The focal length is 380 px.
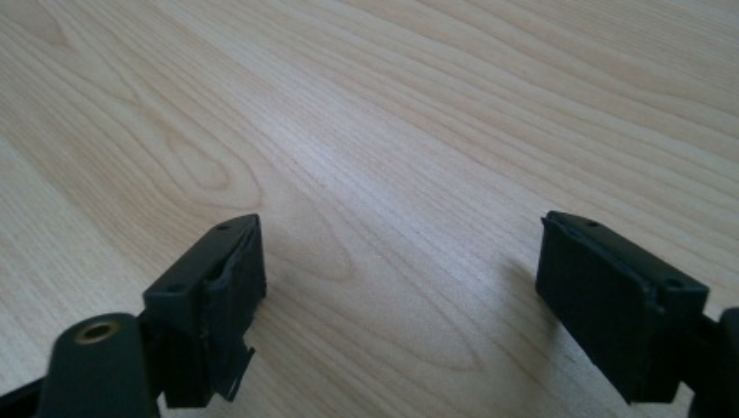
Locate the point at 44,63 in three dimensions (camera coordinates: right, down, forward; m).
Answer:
(-0.129, -0.058, 0.149)

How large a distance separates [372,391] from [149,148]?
106 millimetres

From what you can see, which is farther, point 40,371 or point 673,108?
point 673,108

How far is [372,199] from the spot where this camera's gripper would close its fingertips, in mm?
15

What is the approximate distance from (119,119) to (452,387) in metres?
0.14

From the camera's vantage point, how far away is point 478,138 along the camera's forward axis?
5.11 inches

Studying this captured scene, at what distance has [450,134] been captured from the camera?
13.1 centimetres

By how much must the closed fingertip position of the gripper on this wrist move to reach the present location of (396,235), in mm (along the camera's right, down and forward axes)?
(-1, -1, 0)

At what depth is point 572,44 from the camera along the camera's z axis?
15.3 cm

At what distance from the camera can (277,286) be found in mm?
105

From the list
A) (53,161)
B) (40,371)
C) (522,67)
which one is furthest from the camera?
(522,67)

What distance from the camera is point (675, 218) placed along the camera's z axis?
11.5 centimetres

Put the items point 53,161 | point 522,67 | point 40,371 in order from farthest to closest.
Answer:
point 522,67, point 53,161, point 40,371

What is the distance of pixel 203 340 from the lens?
64mm

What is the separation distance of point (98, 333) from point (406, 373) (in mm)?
66

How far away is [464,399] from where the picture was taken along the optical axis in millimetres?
91

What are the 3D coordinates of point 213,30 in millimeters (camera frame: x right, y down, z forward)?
(-65, -76, 159)

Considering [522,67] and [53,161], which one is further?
[522,67]

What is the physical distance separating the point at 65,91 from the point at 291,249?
113 millimetres

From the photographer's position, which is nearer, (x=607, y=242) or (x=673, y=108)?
(x=607, y=242)

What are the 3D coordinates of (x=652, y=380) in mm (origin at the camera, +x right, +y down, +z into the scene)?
(47, 28, 62)

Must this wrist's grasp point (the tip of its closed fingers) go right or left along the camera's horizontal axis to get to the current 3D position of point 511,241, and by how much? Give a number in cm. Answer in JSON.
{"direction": "right", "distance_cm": 3.3}

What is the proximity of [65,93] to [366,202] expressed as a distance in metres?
0.12

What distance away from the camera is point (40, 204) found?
118mm

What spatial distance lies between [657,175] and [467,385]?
94 millimetres

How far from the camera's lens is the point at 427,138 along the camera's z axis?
0.426 ft

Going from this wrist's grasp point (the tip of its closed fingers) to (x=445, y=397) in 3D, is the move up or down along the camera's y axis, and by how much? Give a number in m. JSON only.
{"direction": "down", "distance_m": 0.037}
